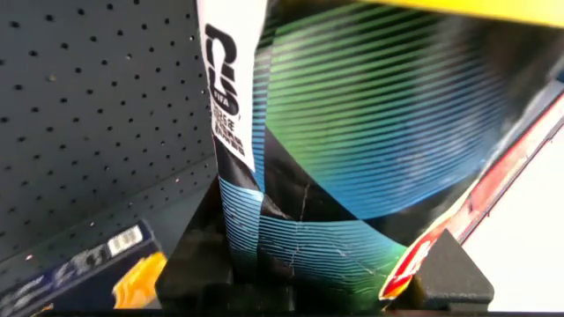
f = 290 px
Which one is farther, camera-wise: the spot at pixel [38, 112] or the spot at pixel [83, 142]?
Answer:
The spot at pixel [83, 142] is the more distant one.
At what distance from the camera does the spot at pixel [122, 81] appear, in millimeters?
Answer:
It's 282 millimetres away.
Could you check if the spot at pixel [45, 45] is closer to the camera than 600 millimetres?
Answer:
Yes
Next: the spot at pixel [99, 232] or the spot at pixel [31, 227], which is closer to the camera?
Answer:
That would be the spot at pixel [31, 227].
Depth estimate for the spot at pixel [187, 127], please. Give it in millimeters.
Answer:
363 millimetres.
